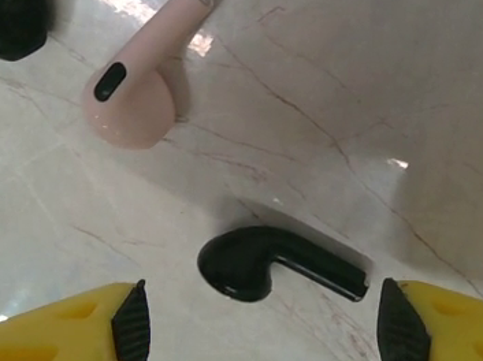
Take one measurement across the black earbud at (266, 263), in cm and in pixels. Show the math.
Physical size ≈ 2.9 cm
Endpoints: (199, 264), (350, 262)
Apparent size = √((350 − 199)² + (264 − 262)²) = 151 px
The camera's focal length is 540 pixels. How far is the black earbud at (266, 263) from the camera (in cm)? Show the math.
Depth = focal length × physical size ÷ apparent size = 540 × 2.9 ÷ 151 = 10.4 cm
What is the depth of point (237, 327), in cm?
12.2
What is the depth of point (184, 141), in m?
0.10
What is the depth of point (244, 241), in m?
0.10
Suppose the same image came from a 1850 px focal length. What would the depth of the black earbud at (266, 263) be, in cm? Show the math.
Depth = focal length × physical size ÷ apparent size = 1850 × 2.9 ÷ 151 = 35.5 cm
